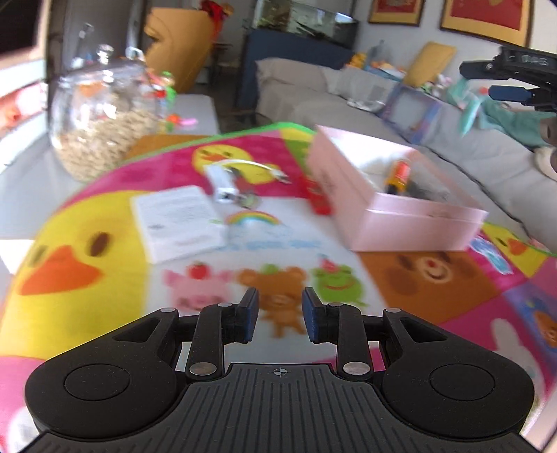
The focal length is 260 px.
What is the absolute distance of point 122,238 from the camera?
0.207 metres

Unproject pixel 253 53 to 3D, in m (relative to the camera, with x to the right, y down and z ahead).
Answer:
(-0.210, -1.473, 1.817)

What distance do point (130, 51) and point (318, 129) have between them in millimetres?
1052

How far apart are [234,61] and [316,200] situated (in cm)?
409.2

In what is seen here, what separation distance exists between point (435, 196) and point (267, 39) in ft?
6.918

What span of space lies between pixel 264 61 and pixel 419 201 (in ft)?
6.871

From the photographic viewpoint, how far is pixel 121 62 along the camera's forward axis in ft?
1.334

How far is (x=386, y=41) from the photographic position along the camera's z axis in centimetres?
158.2

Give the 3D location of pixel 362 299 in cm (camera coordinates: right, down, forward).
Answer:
(7.2, 6.0, 21.2)

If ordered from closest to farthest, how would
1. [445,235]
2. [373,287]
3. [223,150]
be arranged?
[373,287] < [445,235] < [223,150]

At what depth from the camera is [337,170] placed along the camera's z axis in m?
0.293

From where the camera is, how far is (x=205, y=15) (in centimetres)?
133.0

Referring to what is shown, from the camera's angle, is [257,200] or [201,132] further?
[201,132]

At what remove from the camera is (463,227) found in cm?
27.0

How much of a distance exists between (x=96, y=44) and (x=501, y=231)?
4241mm

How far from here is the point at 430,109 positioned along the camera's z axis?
3.426 ft

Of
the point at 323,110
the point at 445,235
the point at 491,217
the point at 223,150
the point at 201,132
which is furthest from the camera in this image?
the point at 323,110

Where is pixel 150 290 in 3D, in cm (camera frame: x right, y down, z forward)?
(-9.7, 4.6, 17.7)

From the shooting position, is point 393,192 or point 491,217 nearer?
point 393,192

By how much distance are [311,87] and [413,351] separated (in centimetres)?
214.6

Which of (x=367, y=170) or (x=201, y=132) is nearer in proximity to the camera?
(x=367, y=170)

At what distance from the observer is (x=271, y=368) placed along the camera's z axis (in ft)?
0.198

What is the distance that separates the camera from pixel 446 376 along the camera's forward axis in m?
0.049
